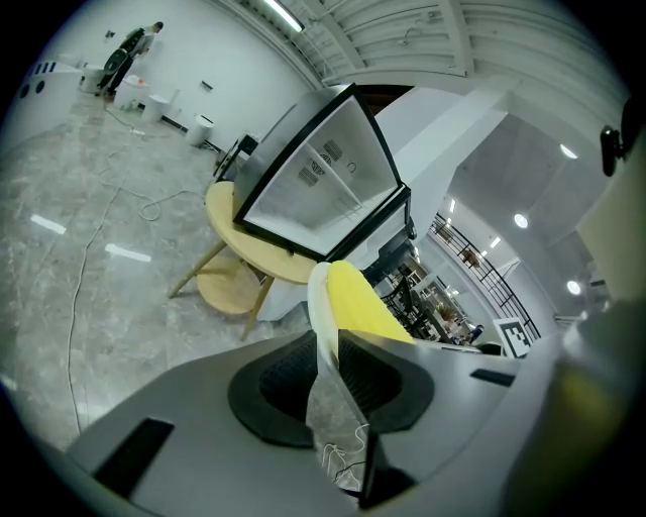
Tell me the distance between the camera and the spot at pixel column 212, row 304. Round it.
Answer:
23 in
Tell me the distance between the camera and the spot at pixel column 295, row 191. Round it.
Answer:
24 in
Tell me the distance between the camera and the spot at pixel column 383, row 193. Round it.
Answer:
22 in
